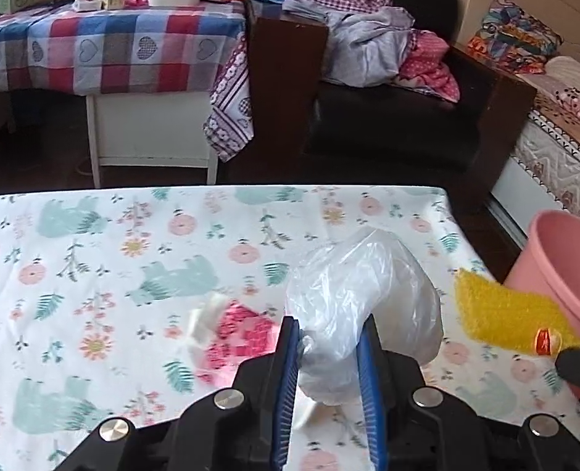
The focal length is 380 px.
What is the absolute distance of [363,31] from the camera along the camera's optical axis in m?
1.012

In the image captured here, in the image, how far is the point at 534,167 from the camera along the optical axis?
1.056 metres

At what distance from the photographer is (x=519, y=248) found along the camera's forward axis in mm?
1166

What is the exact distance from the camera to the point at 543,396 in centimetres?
22.8

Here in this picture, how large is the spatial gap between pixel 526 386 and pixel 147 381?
0.272 m

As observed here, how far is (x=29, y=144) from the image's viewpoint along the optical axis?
1.174m

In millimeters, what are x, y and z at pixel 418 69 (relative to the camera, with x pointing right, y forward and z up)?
(404, 1091, 538)

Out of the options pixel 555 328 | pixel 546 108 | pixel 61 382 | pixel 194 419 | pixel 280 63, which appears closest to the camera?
pixel 194 419

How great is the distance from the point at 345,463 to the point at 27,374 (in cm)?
20.3

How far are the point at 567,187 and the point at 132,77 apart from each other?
126.1 centimetres

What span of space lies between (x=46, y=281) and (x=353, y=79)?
94.7 cm

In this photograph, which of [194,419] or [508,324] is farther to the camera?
[508,324]

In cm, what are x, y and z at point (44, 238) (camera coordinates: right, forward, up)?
(-20.4, 26.7, -0.3)

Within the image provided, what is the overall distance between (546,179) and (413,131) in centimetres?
48.4

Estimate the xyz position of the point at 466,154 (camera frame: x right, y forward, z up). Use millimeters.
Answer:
(548, 1079, 256)

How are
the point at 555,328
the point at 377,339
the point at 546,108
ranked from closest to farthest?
the point at 377,339 < the point at 555,328 < the point at 546,108

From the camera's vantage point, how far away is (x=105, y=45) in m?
0.751

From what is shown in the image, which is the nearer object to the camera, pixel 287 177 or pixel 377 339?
pixel 377 339

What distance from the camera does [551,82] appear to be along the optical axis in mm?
1145

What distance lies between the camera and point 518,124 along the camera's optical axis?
3.477ft

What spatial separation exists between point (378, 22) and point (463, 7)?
2.081ft

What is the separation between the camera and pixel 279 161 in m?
1.016

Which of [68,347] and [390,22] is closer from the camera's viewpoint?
[68,347]
